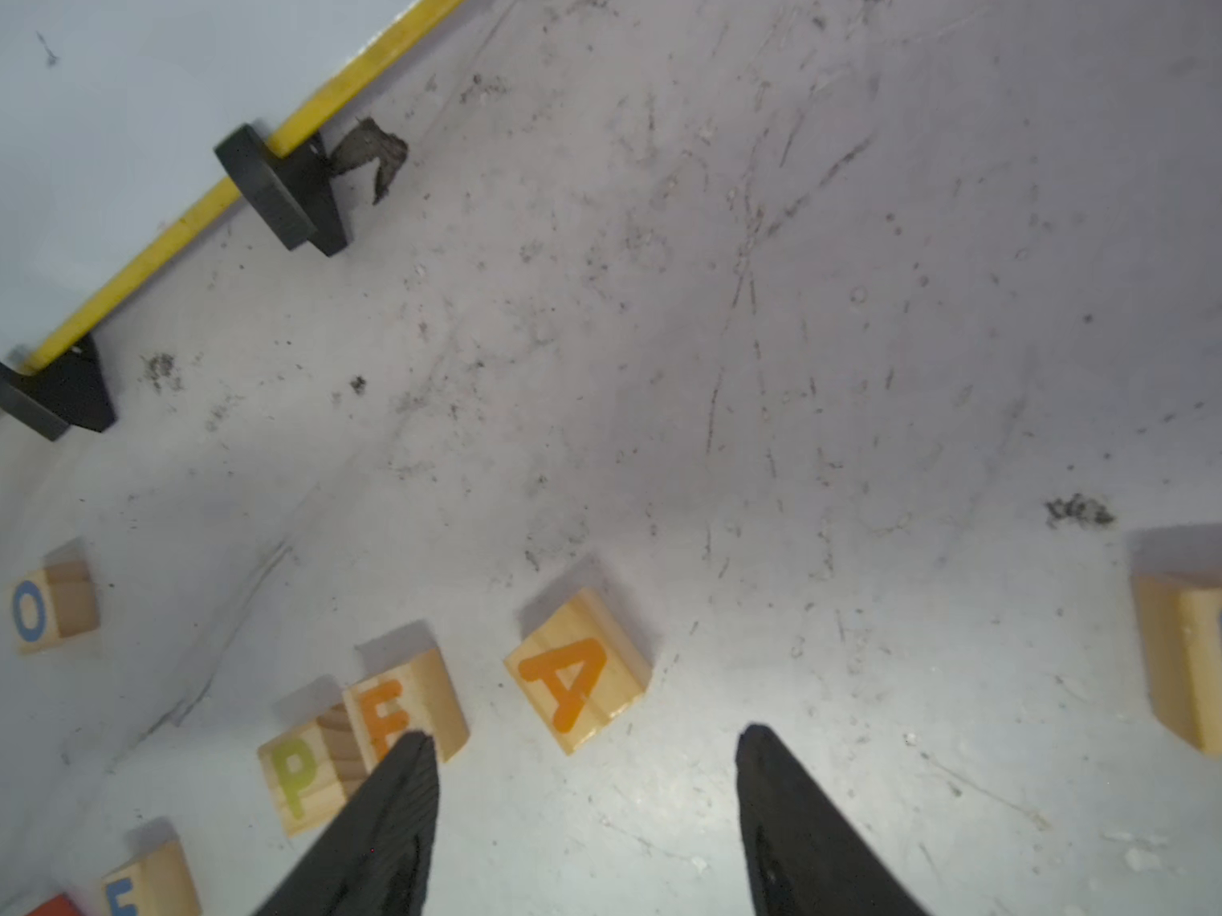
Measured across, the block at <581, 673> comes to three centimetres.
